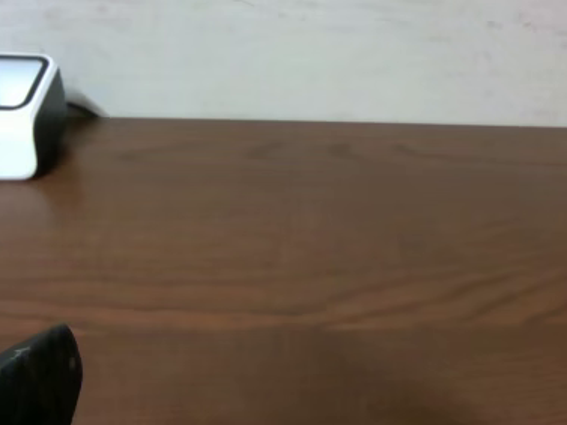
Seen from the camera, which is farther off, the spot at (406,253) or the spot at (318,347)?
The spot at (406,253), it's more distant.
The spot at (509,39) is how far from the spot at (268,314)?
About 433 mm apart.
Given the spot at (41,185) and the spot at (435,56), return the one farther from the camera.
Farther: the spot at (435,56)
I want to know how far the spot at (406,253) is from the spot at (318,347).
They're about 118 mm apart.
Kindly provide the distance between the spot at (435,56) and the spot at (41,185).
Looks like 432 mm.
